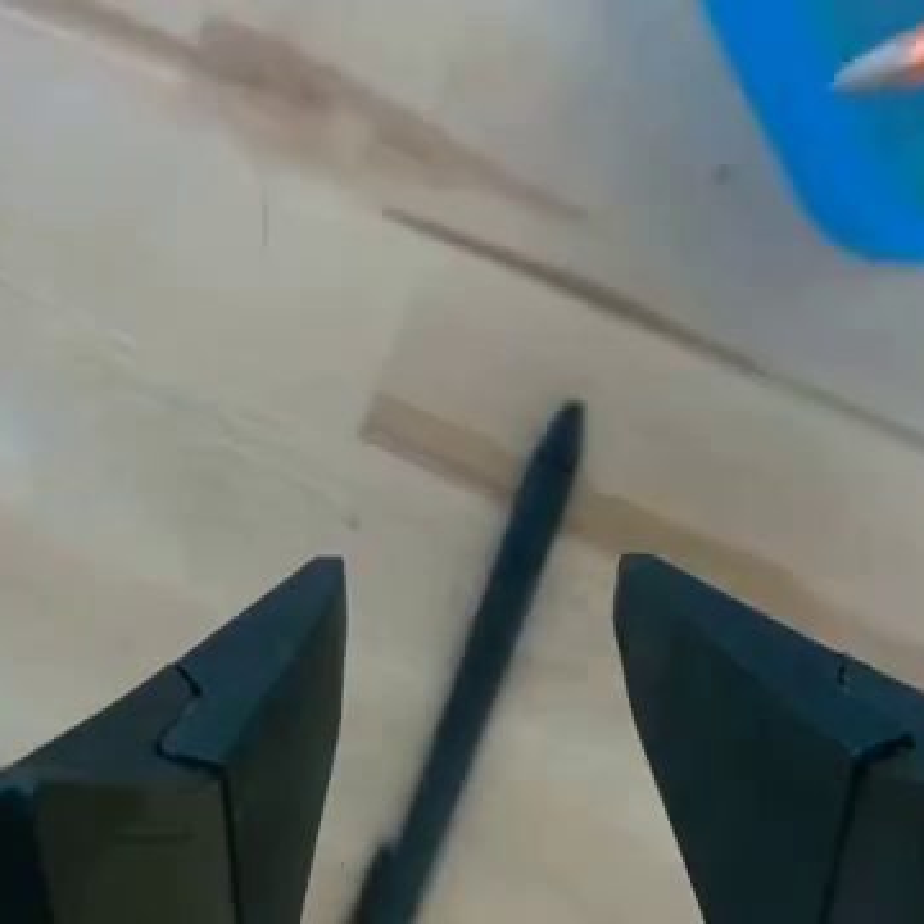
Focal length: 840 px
Question: Is the pen at [476, 660] less than 110 mm away from the gripper tips or not?
Answer: Yes.

